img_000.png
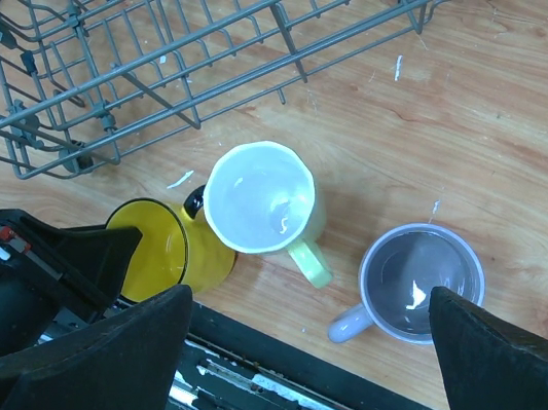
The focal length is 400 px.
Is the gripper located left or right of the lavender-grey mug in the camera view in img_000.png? Left
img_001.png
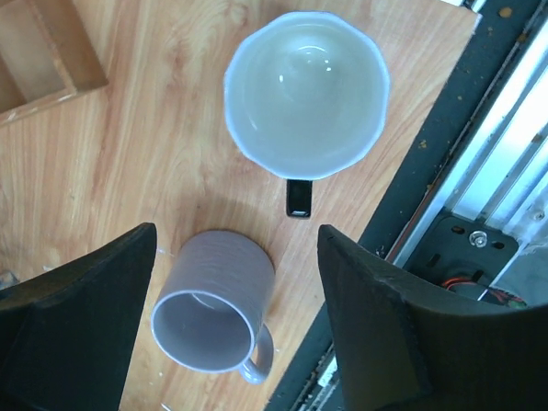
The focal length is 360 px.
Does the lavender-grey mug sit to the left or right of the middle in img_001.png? Left
